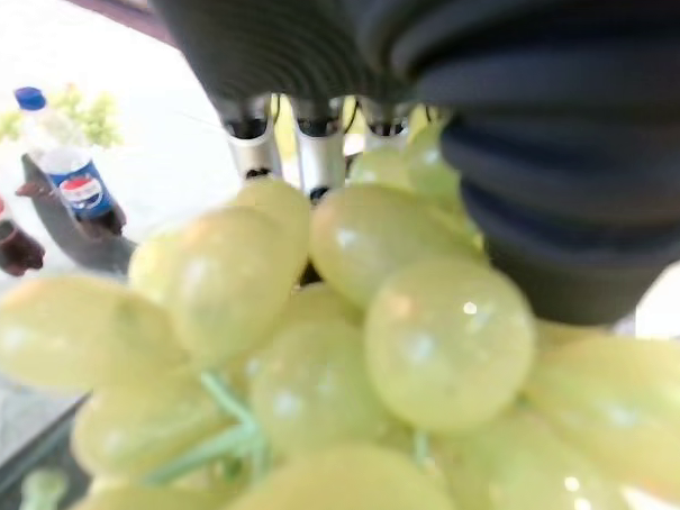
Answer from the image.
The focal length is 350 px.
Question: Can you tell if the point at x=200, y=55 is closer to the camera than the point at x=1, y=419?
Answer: Yes.

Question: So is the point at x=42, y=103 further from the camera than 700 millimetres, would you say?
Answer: No.

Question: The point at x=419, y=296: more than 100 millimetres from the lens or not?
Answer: No.

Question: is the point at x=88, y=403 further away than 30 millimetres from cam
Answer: Yes.

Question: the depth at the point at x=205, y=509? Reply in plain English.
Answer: I'd say 62 millimetres.

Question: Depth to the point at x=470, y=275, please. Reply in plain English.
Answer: It's roughly 61 millimetres from the lens.

